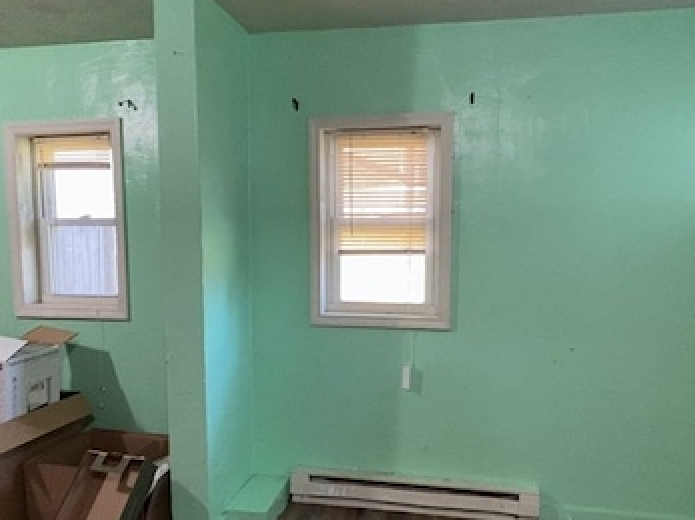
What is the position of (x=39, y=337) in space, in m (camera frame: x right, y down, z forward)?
(-1.68, 0.44, 2.87)

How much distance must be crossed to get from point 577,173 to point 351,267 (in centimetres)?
126

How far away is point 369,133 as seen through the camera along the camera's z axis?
2.70 metres

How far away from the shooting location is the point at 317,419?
9.11ft

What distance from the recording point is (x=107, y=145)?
10.1ft

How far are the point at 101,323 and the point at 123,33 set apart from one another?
64.3 inches

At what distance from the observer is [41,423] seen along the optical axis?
2.64 meters

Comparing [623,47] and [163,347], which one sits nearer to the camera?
[623,47]

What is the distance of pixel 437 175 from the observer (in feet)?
8.51

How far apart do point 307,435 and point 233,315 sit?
0.81 m

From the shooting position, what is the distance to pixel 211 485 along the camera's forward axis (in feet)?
7.84

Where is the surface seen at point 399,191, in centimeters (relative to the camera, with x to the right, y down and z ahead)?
(29, -36, 270)

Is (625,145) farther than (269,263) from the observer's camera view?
No

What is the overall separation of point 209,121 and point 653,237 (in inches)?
85.5

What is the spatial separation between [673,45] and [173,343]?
2704 mm

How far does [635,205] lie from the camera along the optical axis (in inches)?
92.9

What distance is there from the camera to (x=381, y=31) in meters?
2.62

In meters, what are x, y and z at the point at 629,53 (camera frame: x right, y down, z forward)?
(1.35, -0.98, 2.34)

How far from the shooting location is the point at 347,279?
279cm

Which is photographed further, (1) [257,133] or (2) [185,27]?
(1) [257,133]

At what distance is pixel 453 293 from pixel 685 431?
133 centimetres
